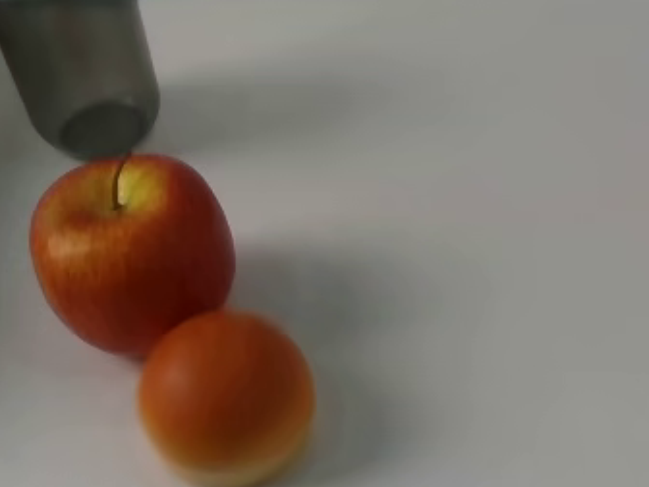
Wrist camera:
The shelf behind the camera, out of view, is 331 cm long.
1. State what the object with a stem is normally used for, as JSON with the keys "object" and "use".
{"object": "apple", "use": "eating"}
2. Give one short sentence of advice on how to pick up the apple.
Grip it gently around its sides so it doesn't bruise or roll away.
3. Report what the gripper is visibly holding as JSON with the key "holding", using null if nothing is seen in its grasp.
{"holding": null}
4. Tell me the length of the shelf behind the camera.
331 cm
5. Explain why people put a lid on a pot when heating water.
A lid keeps heat and steam in, so the water boils sooner.
6. The red apple seen at 132,250 is how far from the camera in m? Answer in JSON.
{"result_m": 0.438}
7. Is the dark translucent cup seen at 66,33 nearer to the camera than the point at 279,401, or the other way round? Answer in JSON.
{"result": "point at 279,401"}
